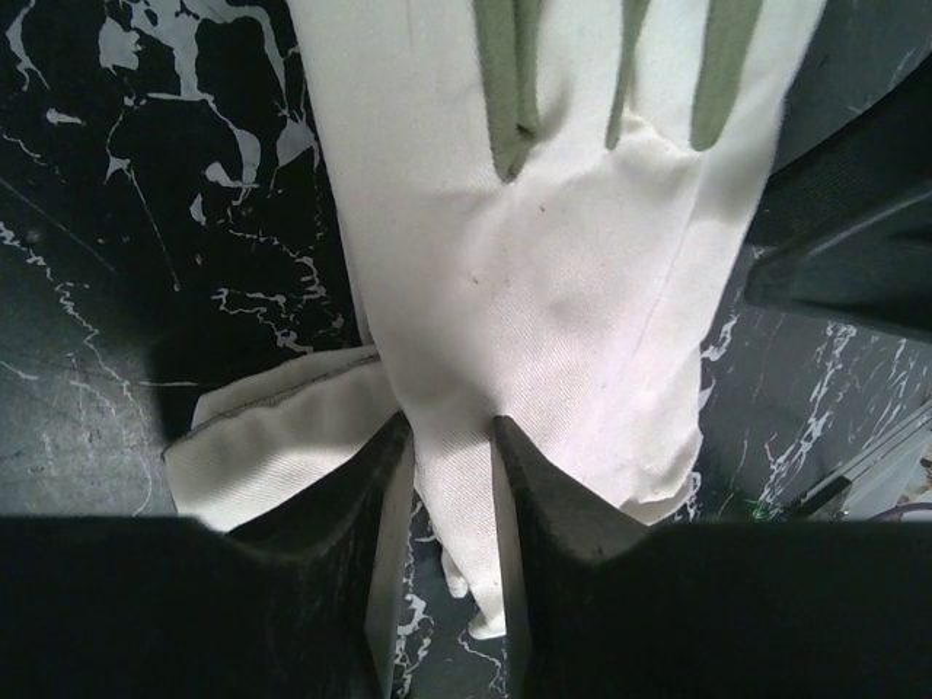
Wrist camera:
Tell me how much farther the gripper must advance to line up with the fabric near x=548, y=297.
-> 2.1 cm
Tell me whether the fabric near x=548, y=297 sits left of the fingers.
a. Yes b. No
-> b.
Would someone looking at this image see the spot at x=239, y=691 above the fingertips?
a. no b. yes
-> a.
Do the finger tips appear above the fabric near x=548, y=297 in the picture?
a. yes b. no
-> b.
